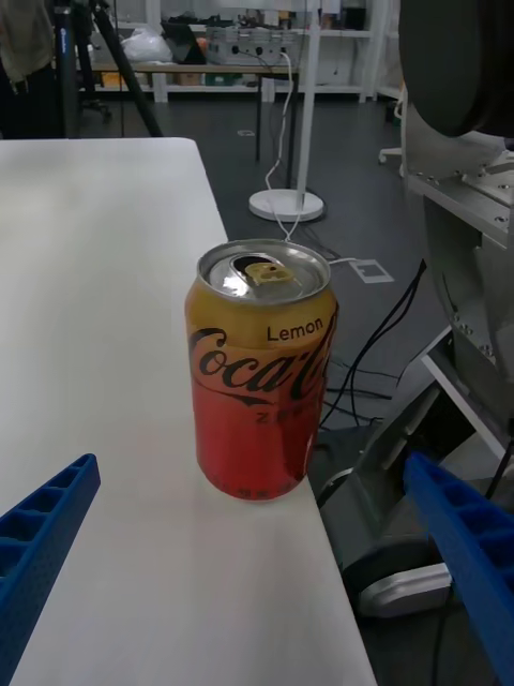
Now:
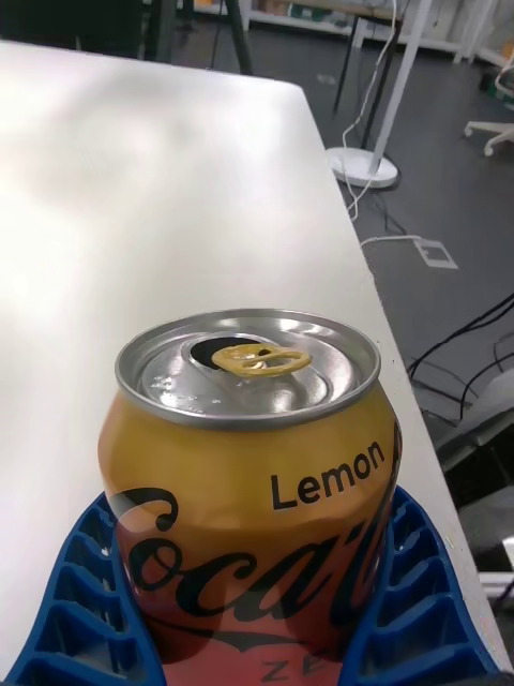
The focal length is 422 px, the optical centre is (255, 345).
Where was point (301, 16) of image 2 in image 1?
[214, 83]
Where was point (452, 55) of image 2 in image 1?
[357, 96]
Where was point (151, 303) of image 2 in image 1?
[22, 349]
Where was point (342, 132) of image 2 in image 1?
[264, 176]
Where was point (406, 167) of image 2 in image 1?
[330, 198]
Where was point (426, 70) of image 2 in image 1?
[334, 112]
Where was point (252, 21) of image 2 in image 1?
[170, 94]
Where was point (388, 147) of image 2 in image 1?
[309, 183]
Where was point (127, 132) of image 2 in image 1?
[18, 202]
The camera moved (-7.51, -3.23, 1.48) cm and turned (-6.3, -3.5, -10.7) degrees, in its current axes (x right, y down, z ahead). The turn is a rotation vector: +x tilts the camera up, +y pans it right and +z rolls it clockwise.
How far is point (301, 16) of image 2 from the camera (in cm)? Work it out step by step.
Same point in image 1: (214, 83)
Lens distortion: small
Corrected for the turn = (214, 83) rotated by (6.3, 3.5, 10.7) degrees = (295, 13)
Parallax in x = 295 - 301 = -6 px, too small to triangulate
Depth ≈ 469.0 cm
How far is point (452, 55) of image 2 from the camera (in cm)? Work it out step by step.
Same point in image 1: (357, 96)
Lens distortion: small
Corrected for the turn = (357, 96) rotated by (6.3, 3.5, 10.7) degrees = (447, 52)
Parallax in x = 447 - 452 = -5 px, too small to triangulate
Depth ≈ 475.6 cm
